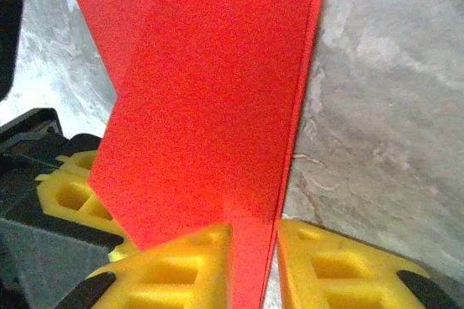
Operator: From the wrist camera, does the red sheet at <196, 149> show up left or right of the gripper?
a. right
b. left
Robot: b
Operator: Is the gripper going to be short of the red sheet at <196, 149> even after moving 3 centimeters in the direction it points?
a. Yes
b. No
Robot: b
